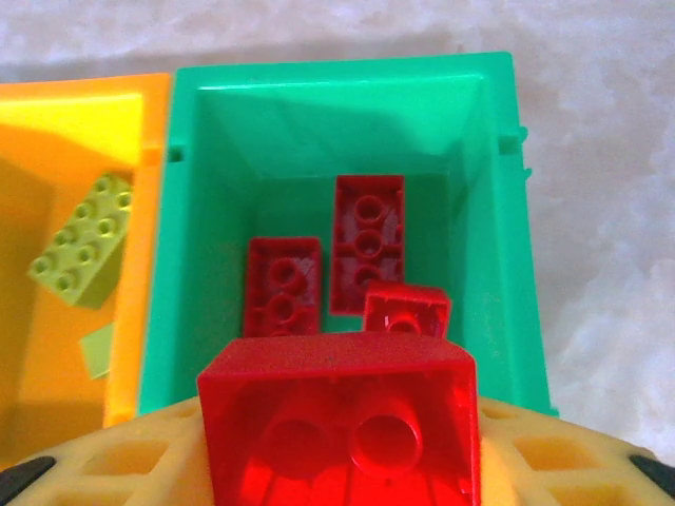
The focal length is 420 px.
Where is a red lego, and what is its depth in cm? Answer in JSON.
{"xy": [338, 416], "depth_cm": 7.1}
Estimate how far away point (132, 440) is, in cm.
7.0
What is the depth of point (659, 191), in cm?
20.0
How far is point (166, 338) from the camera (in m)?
0.129
